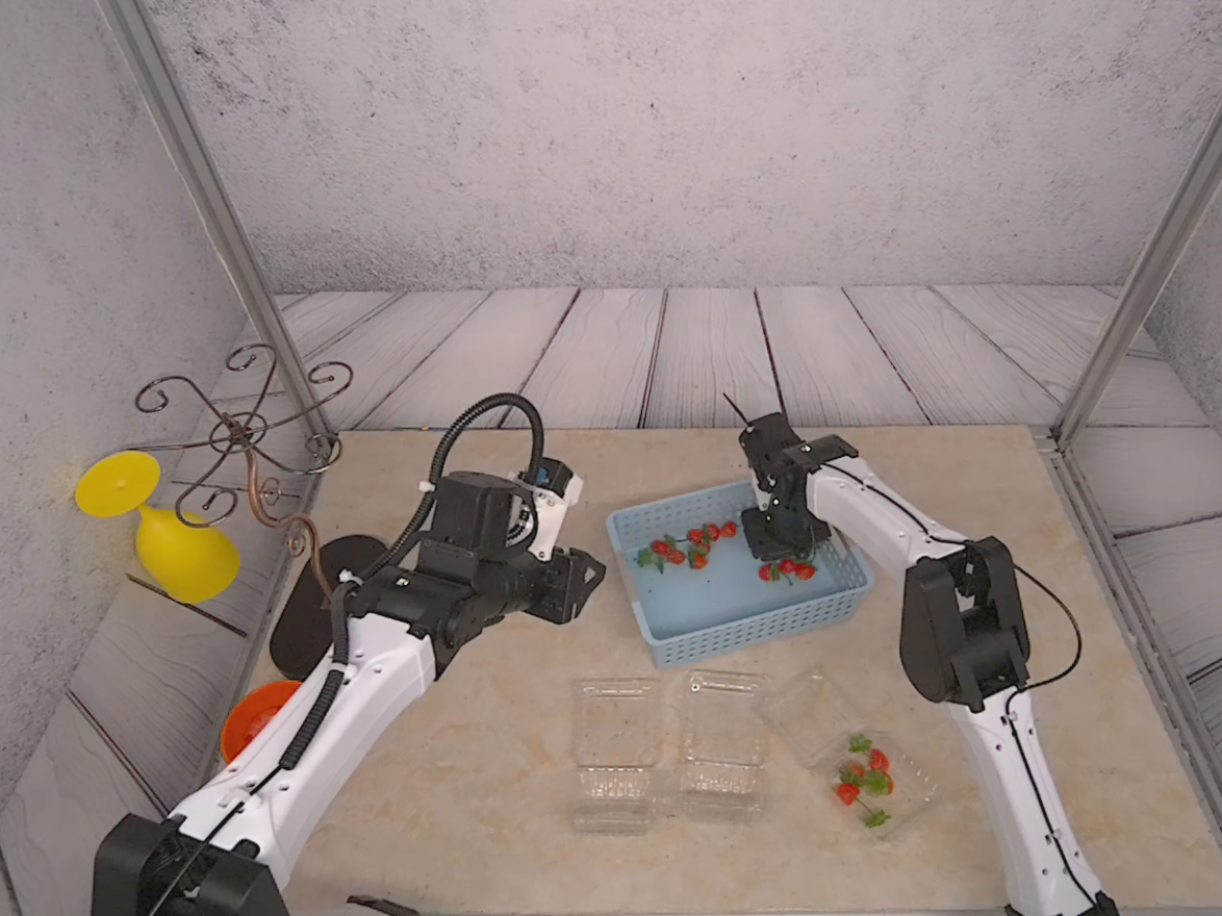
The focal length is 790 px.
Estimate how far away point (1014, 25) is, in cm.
83.5
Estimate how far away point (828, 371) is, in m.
1.194
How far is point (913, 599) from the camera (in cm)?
65.5
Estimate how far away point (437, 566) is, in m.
0.629
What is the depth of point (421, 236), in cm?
102.2
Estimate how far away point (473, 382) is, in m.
1.198
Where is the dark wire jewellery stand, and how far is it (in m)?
(245, 427), 0.802 m
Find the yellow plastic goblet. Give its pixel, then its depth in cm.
(186, 553), 79.3 cm
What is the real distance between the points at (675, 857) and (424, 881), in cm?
26.3
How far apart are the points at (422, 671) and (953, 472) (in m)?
0.909
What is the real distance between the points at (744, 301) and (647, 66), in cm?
33.6
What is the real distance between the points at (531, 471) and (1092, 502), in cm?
93.0
